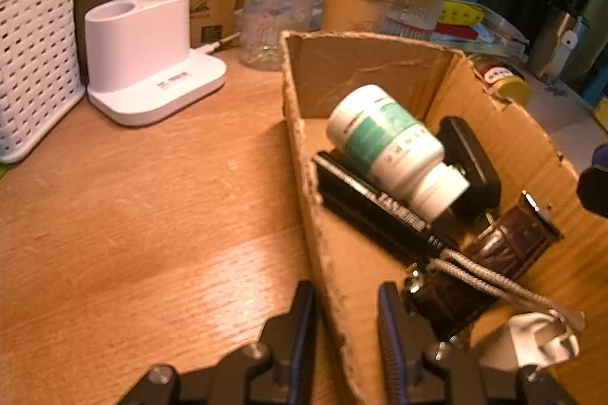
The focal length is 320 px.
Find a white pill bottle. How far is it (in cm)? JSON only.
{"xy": [392, 149], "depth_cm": 14.8}
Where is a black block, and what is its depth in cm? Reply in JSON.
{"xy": [469, 159], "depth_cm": 16.6}
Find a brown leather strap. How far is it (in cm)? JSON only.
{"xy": [518, 237], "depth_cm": 9.8}
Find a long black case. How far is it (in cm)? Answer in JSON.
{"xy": [371, 206], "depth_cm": 14.8}
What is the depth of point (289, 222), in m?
0.157
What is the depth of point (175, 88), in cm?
19.0
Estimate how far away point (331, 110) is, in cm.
20.9
